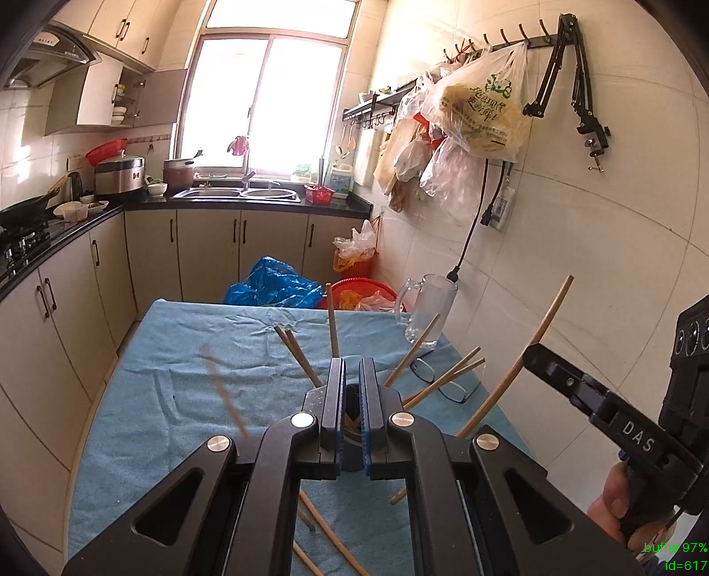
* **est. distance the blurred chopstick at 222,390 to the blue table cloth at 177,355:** 12.1 cm
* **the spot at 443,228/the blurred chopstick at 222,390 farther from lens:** the spot at 443,228
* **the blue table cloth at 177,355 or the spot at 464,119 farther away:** the spot at 464,119
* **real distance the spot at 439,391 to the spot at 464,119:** 58.3 cm
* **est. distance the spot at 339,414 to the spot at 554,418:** 61.2 cm
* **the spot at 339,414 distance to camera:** 8.4 cm
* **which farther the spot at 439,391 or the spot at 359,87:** the spot at 359,87
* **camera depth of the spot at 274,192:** 156.5 cm
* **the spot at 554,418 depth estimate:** 43.2 cm
